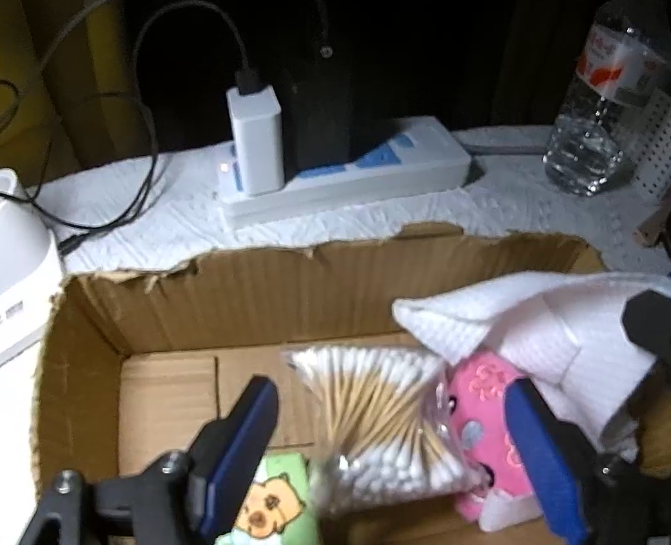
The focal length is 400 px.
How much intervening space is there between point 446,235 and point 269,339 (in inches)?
4.01

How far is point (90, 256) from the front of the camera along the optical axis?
0.242 meters

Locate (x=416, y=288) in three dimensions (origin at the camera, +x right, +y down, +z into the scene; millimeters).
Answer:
(39, 8, 188)

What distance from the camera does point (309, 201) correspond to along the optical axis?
262 mm

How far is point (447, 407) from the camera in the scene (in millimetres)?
148

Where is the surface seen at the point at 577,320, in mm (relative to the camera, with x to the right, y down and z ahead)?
(94, 19, 133)

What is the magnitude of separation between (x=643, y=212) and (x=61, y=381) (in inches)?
18.38

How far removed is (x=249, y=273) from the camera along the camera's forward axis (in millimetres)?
164

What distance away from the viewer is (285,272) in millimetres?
168

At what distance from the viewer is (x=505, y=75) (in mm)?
369

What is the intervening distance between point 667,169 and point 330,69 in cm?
34.0

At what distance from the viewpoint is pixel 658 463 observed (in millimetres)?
118

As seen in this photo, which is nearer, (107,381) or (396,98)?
(107,381)

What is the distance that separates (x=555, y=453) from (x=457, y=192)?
0.821ft

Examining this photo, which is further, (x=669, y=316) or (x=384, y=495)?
(x=384, y=495)

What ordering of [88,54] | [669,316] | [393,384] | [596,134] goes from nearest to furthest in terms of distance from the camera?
[669,316] < [393,384] < [596,134] < [88,54]

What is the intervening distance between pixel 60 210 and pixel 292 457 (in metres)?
0.261

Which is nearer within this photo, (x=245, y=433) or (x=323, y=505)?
(x=245, y=433)

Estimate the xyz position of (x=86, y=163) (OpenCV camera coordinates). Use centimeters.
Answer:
(-30.9, -13.2, 40.1)

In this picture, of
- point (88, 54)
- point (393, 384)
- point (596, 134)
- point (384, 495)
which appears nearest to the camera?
point (384, 495)

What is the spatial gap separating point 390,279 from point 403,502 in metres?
0.104

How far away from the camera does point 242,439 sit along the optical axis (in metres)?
0.088

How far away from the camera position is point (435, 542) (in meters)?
0.132
